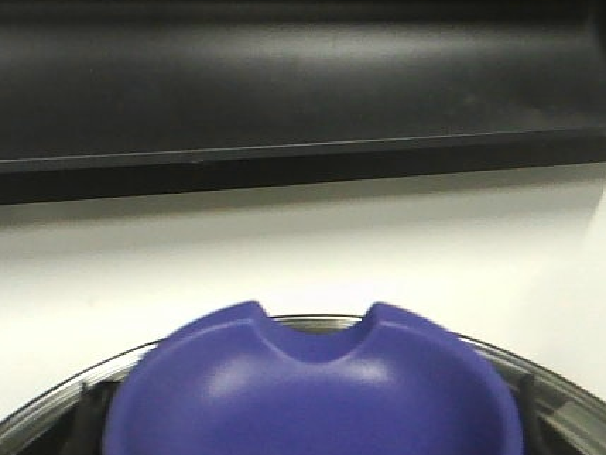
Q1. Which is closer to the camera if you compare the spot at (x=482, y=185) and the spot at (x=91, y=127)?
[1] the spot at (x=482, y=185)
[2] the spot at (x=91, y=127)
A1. 2

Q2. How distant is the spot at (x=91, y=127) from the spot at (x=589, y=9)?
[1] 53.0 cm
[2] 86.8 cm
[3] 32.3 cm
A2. 3

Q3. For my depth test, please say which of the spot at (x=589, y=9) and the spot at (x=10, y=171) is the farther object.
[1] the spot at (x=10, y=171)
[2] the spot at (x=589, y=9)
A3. 2

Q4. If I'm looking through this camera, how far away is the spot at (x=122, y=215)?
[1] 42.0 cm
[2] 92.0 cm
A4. 1

